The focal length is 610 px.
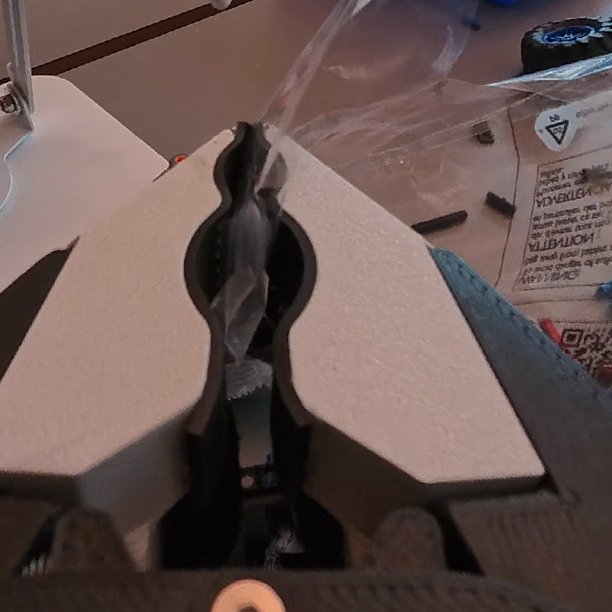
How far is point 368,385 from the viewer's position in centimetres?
7.7

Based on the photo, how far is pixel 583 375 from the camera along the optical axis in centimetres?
7.5

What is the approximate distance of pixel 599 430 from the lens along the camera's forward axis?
7.5 cm

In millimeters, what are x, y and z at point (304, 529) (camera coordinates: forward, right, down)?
(222, -3, 69)

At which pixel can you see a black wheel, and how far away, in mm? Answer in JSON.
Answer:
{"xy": [567, 34], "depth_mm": 390}

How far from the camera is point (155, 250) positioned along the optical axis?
0.306 feet

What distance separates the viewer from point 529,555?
0.212ft

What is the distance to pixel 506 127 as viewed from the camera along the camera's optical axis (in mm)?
292

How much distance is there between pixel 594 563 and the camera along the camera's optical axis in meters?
0.065

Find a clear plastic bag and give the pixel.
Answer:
(591,177)

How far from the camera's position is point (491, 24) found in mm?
449
